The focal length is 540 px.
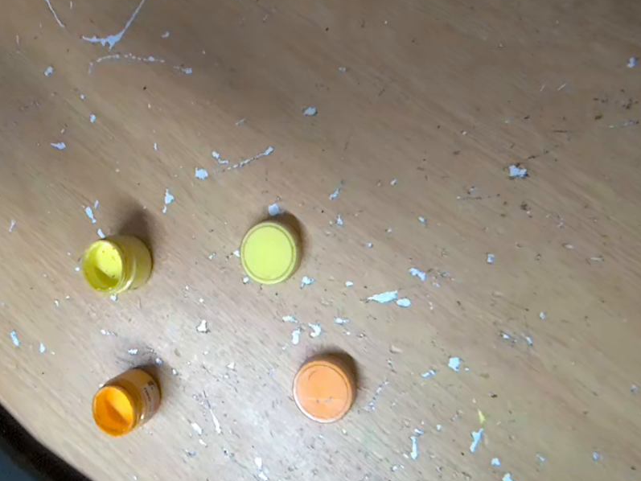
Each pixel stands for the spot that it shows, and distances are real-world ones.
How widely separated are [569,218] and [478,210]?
0.118ft

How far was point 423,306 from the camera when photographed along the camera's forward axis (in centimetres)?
29.7

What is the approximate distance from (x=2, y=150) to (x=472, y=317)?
31.0 centimetres

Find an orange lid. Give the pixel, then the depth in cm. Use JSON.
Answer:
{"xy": [324, 389], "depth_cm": 29.8}

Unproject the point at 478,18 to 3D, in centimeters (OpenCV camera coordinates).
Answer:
(6.8, -9.5, 28.7)

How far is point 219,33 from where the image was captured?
30.9cm

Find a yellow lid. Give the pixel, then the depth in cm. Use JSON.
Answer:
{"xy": [269, 252], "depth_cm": 29.9}

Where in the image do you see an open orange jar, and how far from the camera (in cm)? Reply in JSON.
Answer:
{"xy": [125, 401], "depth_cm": 29.8}

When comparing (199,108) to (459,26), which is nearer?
(459,26)

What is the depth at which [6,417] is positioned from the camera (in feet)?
0.309

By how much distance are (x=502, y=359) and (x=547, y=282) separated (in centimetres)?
3.9

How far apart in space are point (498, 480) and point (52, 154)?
31.3 centimetres

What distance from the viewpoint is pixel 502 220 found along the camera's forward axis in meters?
0.289

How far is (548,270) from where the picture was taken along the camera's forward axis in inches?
11.30

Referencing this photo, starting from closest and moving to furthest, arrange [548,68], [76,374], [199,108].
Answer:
[548,68] → [199,108] → [76,374]

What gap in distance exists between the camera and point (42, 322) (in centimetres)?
34.0

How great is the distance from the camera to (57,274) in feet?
1.105

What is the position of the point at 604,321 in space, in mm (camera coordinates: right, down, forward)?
(121, 36, 284)

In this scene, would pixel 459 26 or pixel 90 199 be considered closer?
pixel 459 26

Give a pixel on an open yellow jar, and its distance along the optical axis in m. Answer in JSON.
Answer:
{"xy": [117, 265], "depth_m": 0.304}

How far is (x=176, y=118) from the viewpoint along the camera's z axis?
0.316m
